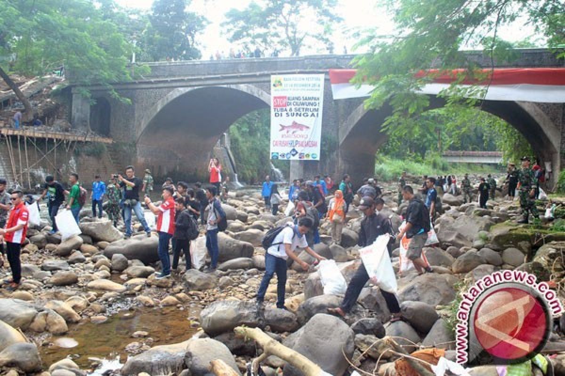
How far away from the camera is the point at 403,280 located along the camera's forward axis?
6156 mm

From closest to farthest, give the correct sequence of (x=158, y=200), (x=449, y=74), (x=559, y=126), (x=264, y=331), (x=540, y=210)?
(x=264, y=331) → (x=449, y=74) → (x=540, y=210) → (x=559, y=126) → (x=158, y=200)

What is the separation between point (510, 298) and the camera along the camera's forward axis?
1877mm

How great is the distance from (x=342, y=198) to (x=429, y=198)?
1693 mm

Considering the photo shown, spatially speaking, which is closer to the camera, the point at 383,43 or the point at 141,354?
the point at 141,354

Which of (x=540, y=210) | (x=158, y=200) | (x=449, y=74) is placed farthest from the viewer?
(x=158, y=200)

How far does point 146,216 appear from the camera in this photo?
11148 mm

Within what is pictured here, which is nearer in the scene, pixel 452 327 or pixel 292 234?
pixel 452 327

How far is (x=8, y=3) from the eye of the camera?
62.8 ft

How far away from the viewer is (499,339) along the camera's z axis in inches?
74.9

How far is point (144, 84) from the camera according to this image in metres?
23.1

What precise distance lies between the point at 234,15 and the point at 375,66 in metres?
29.3

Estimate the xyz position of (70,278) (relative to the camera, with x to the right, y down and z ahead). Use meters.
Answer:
(-3.07, 1.32, 6.79)

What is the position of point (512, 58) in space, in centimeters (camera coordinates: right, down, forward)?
(383, -215, 777)

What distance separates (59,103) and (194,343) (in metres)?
24.1

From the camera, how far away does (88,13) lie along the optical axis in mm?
22016

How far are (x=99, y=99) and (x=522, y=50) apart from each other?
20319 mm

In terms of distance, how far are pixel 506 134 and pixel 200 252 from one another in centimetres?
1962

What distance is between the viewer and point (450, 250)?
832cm

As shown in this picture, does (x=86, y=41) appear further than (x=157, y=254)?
Yes

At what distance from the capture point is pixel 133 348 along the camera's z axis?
4734mm

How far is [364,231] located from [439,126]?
4142mm

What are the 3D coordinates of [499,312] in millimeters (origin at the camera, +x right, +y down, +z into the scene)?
(876, 503, 1890)
